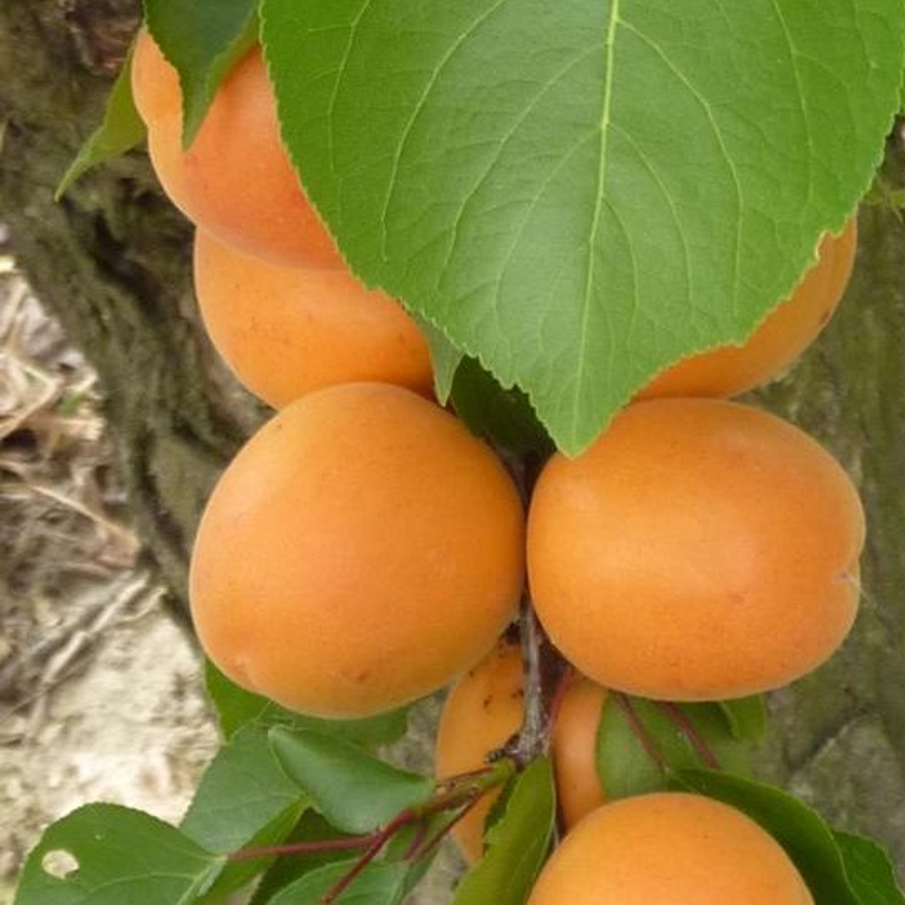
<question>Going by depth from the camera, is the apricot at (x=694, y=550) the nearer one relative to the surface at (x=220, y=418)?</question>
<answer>yes</answer>
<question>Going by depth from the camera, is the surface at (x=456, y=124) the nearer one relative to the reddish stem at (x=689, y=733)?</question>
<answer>yes</answer>
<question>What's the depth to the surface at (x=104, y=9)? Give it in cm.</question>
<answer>45.4 centimeters</answer>
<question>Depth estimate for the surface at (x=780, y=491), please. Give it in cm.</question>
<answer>36.1 centimeters</answer>
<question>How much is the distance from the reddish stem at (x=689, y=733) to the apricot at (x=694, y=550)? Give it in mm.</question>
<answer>49 millimeters</answer>
